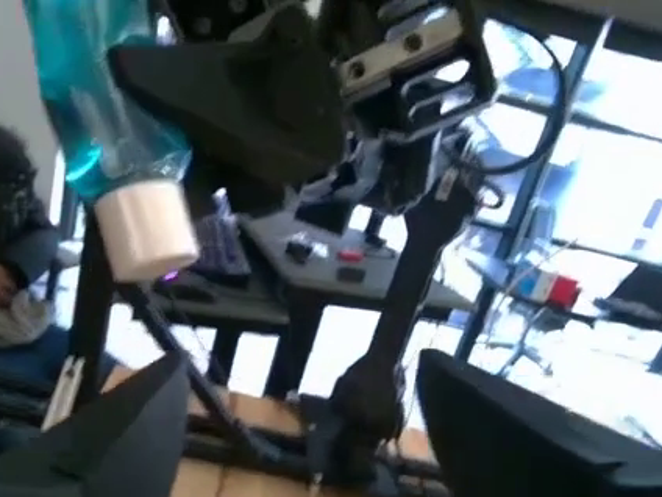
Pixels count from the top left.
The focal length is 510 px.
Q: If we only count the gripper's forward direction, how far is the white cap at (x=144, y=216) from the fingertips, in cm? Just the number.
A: 2.2
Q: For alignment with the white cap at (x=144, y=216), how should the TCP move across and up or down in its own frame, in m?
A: 0.039 to the left; 0.028 up
